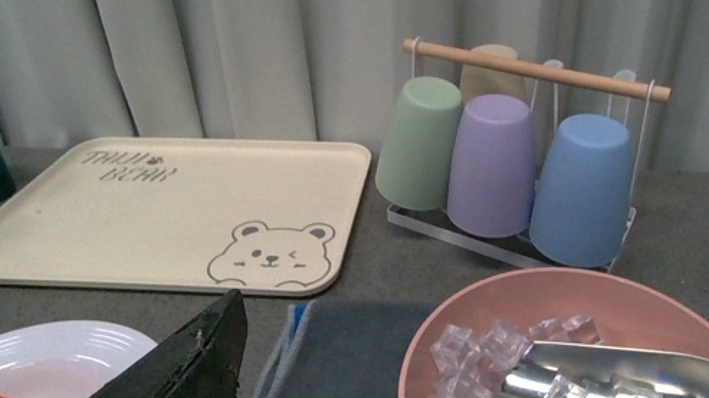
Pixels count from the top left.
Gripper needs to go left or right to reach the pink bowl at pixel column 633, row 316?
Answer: I'd say right.
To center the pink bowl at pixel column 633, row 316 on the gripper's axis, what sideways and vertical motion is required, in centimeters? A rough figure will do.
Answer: The in-plane displacement from the gripper axis to the pink bowl at pixel column 633, row 316 amounts to 13 cm right and 20 cm down.
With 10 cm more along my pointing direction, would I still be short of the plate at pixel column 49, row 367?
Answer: Yep.
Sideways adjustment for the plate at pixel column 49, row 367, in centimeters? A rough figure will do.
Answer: Roughly 28 cm left for the plate at pixel column 49, row 367.
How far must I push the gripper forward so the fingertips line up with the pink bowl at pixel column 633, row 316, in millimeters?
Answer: Something like 204 mm.
